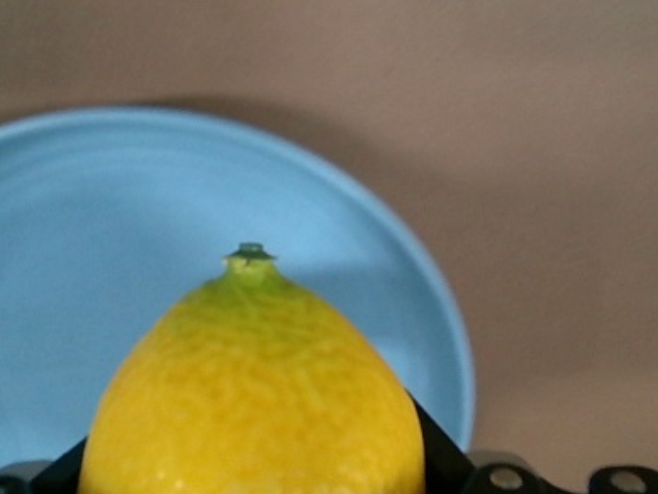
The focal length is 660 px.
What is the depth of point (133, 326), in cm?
20.3
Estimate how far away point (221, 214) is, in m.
0.19
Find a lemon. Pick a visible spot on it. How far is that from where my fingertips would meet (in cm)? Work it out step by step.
Where the fingertips would meet: pixel (274, 403), depth ≈ 16.4 cm
Lemon: pixel (255, 440), depth ≈ 8.9 cm
Forward = object depth - fingertip depth = 8.9 - 16.4 = -7.5 cm
Right of the fingertips ≈ 0.2 cm
Down from the fingertips ≈ -2.2 cm
Distance = √(forward² + right² + down²) = √((-7.5)² + 0.2² + (-2.2)²) = 7.8 cm
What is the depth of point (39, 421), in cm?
21.2
